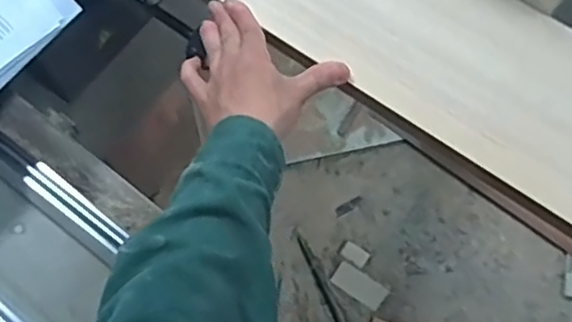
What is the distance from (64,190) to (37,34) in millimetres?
168

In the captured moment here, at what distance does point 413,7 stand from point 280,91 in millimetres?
164

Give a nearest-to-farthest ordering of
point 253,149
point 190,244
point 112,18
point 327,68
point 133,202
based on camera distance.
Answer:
point 190,244, point 253,149, point 327,68, point 133,202, point 112,18

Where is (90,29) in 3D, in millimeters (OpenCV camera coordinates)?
(-281, -189, 895)

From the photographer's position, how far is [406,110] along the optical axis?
558mm

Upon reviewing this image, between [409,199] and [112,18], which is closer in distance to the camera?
[112,18]

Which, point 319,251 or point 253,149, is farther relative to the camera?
point 319,251

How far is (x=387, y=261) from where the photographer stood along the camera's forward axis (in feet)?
4.465

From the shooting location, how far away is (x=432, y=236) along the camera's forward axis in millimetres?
1390

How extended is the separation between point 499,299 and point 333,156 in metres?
0.459

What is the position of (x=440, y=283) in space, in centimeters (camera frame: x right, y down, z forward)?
(32.3, 25.8, 133.5)

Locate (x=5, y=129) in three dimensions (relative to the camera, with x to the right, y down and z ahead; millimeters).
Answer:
(-337, -38, 738)

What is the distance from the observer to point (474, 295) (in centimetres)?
132.7

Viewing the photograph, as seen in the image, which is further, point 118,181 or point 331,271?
point 331,271

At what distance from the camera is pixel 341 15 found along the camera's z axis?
597 millimetres

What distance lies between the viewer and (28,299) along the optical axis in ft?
2.088

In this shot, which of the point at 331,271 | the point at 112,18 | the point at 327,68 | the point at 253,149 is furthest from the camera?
the point at 331,271

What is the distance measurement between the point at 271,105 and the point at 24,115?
365 mm

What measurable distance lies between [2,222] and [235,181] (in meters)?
0.363

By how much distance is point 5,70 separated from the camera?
2.040 ft

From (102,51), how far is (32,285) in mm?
403

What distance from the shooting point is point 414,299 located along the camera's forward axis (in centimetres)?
133.2

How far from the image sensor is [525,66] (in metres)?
0.579
